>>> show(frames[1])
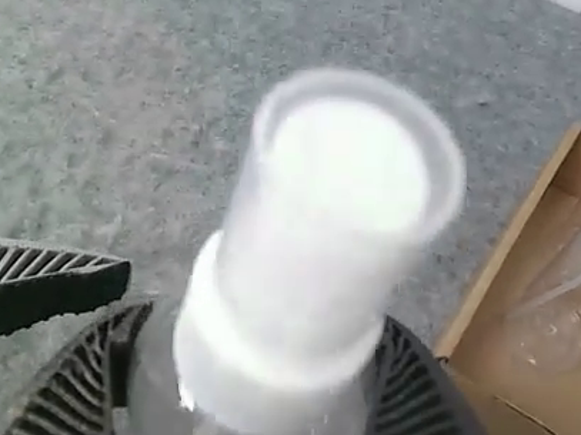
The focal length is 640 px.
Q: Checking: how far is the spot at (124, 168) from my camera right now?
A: 0.366 m
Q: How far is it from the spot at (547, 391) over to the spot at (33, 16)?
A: 0.383 m
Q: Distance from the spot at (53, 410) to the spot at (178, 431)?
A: 0.024 m
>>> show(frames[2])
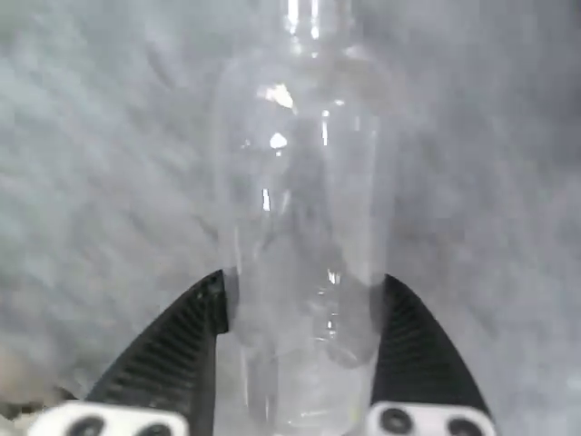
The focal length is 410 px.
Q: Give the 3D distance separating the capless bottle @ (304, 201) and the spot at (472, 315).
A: 0.079 m
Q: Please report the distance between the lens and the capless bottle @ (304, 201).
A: 0.123 m
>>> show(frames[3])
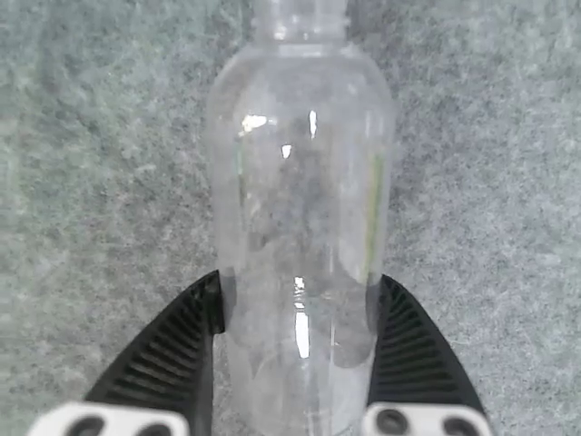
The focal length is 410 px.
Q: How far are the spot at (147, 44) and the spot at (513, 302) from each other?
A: 0.167 m
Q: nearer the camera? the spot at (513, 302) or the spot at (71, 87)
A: the spot at (71, 87)
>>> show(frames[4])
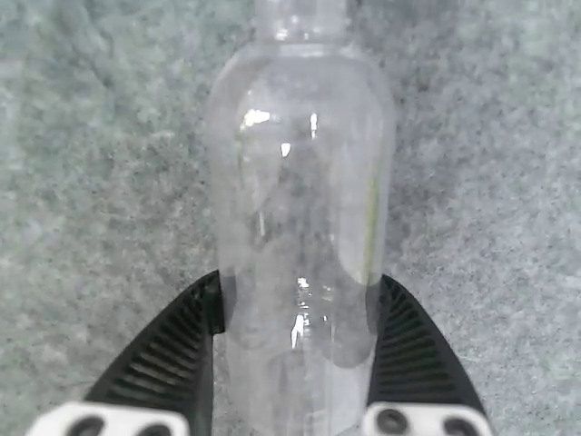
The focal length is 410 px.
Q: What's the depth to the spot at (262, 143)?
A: 0.116 m
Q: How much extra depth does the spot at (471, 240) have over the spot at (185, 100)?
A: 0.024 m
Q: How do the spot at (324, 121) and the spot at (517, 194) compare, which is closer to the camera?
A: the spot at (324, 121)
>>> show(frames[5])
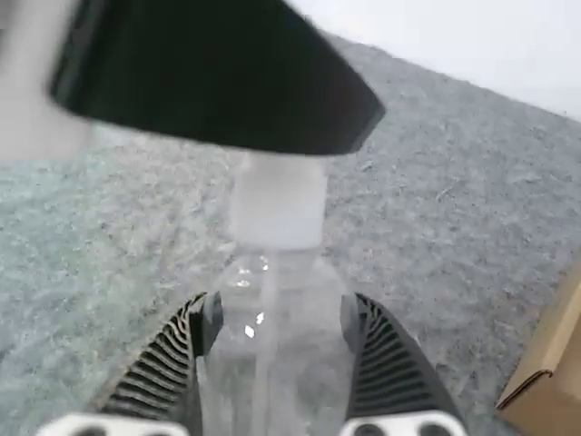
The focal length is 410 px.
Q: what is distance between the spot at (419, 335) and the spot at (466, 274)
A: 0.061 m
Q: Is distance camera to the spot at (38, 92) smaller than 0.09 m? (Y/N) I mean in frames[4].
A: N
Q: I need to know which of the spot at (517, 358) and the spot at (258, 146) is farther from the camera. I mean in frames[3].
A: the spot at (517, 358)
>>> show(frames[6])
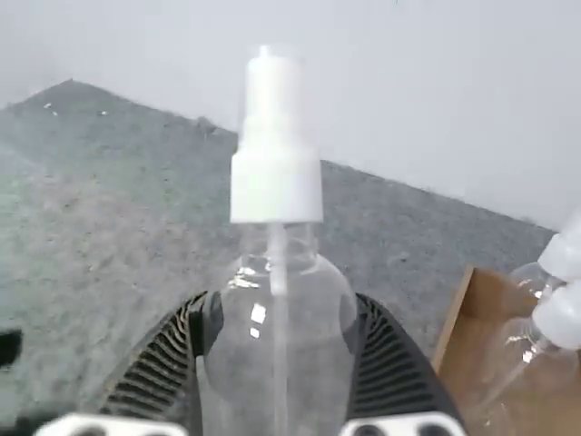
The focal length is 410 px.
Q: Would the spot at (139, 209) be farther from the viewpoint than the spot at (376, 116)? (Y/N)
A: N
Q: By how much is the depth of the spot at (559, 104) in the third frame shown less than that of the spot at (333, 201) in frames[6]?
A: 0.343 m
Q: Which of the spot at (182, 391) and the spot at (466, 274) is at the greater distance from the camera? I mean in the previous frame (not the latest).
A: the spot at (466, 274)
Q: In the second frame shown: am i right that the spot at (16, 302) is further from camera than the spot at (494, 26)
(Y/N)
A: Y
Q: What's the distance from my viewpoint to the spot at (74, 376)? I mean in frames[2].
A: 0.157 m
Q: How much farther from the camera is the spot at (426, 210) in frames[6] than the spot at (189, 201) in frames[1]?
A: 0.131 m
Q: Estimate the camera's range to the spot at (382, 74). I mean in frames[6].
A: 0.482 m
